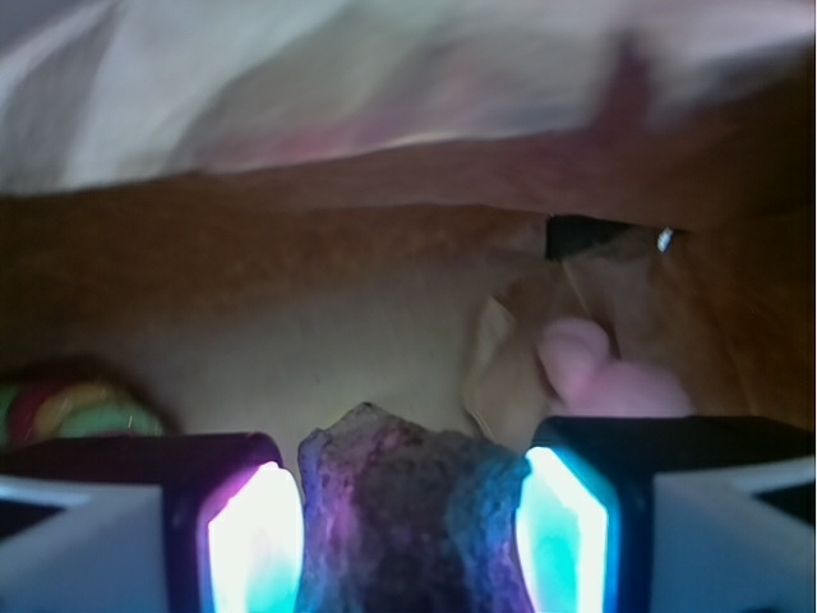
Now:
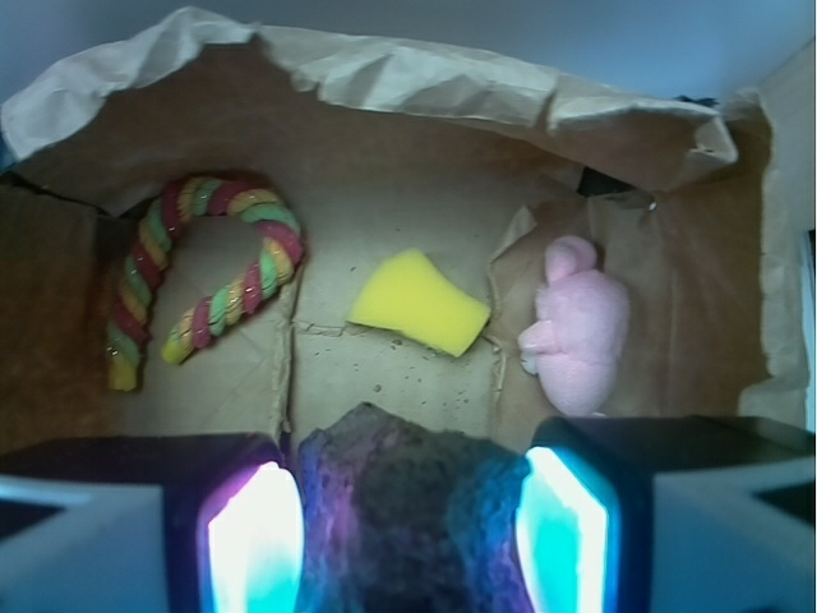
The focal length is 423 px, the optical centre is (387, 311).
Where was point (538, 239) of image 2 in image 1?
[520, 338]
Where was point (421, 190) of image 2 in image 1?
[336, 314]
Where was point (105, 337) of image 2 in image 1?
out of view
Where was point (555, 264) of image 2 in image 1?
[565, 370]
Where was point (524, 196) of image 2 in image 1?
[478, 282]
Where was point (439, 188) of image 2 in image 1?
[360, 303]
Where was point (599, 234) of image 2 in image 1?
[595, 305]
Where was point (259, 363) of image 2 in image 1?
out of view
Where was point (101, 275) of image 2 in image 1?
out of view
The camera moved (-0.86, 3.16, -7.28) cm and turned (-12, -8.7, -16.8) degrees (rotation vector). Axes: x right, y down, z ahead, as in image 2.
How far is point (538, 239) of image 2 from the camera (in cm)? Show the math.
In image 1: (520, 338)
Lens distortion: small
Without the rotation = (520, 338) rotated by (12, 8.7, 16.8) degrees = (592, 299)
Disparity in y = 299 - 239 = 60 px
Pixels from centre = 299 - 311 = -12 px
Depth = (focal length × move down - pixels from centre × move ahead) / disparity = (423 × 3.16 - (-12) × (-7.28)) / 60 = (1336.68 - 87.36) / 60 = 1249.32 / 60 = 20.8 cm
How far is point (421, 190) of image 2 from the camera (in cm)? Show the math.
In image 1: (336, 314)
Lens distortion: small
Without the rotation = (336, 314) rotated by (12, 8.7, 16.8) degrees = (414, 220)
Disparity in y = 220 - 190 = 30 px
Pixels from centre = 220 - 311 = -91 px
Depth = (focal length × move down - pixels from centre × move ahead) / disparity = (423 × 3.16 - (-91) × (-7.28)) / 30 = (1336.68 - 662.48) / 30 = 674.2 / 30 = 22.5 cm
